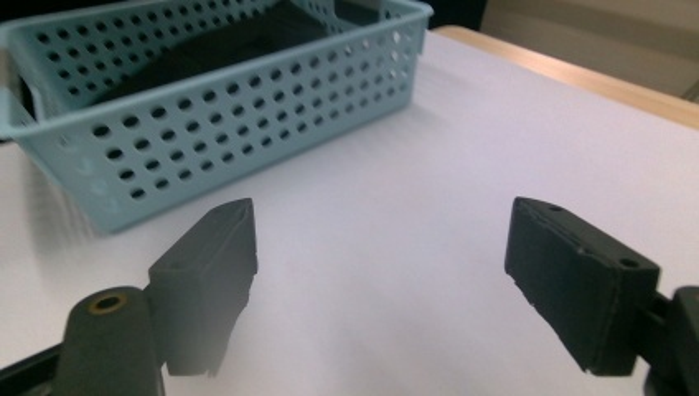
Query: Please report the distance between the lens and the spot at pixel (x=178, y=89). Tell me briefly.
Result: Close to 200mm.
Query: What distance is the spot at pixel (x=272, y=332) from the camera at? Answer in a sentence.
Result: It's roughly 182mm from the lens.
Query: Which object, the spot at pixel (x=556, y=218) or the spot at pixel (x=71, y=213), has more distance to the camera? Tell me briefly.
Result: Farther: the spot at pixel (x=71, y=213)
